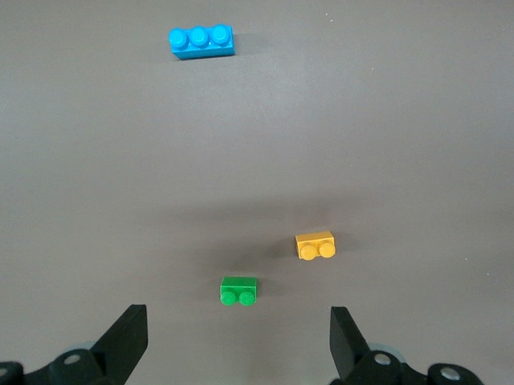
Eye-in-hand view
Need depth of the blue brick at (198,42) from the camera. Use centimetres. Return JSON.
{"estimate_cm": 45.5}
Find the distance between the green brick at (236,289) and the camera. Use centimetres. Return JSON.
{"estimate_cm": 54.6}
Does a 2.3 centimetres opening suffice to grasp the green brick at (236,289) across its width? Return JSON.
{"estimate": false}
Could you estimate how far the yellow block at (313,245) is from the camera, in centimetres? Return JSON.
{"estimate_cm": 52.4}
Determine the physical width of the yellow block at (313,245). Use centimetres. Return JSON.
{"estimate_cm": 4.0}
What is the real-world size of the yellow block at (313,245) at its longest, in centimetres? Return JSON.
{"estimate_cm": 6.1}
